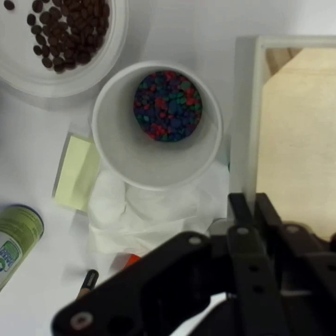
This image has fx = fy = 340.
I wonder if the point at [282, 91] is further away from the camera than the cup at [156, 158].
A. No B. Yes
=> A.
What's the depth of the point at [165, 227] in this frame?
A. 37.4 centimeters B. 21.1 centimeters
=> A.
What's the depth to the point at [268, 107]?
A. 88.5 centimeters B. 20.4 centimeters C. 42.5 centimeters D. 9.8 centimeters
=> B.
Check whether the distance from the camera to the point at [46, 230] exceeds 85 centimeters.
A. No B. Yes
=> A.
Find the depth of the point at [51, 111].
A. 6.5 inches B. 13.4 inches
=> B.
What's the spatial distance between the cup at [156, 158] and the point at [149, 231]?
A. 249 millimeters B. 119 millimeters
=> B.
